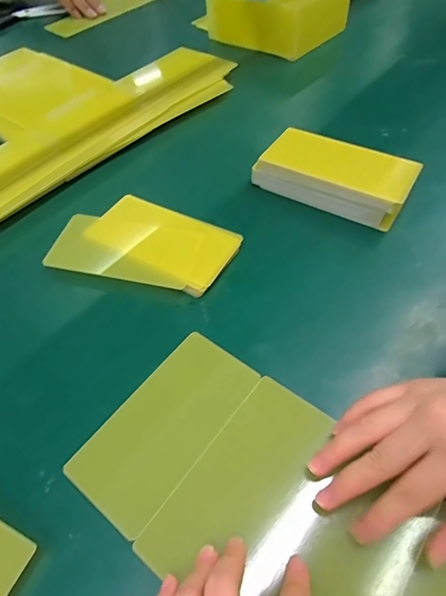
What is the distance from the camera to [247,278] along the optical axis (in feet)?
1.23

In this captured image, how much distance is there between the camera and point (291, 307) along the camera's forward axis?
36.2 centimetres

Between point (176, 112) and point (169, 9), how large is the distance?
0.50 metres

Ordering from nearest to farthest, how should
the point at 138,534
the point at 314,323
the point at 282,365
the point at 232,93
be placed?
the point at 138,534 → the point at 282,365 → the point at 314,323 → the point at 232,93

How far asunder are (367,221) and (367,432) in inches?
8.83

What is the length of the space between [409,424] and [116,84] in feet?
1.76

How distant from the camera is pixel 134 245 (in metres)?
0.38

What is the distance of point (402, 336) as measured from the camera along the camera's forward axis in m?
0.34

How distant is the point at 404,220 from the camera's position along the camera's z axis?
408 millimetres

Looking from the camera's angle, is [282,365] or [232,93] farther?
[232,93]

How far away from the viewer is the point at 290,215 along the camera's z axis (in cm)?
41.8

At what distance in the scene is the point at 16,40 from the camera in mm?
776

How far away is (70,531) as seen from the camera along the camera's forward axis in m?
0.25

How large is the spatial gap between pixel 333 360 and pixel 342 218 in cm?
15.8

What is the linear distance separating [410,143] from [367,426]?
0.38 m

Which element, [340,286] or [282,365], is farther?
[340,286]

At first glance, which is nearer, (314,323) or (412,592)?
(412,592)

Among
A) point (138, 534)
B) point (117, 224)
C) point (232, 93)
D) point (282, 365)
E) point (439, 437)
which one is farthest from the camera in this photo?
point (232, 93)

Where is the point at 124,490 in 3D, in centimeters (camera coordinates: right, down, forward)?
(-6.4, 12.4, 26.7)

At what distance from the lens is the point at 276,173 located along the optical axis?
42.0 cm

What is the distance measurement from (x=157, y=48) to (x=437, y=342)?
0.91 m

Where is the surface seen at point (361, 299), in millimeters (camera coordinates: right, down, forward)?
(121, 1, 363)

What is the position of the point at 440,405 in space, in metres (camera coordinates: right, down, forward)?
(0.123, 0.061, 0.237)
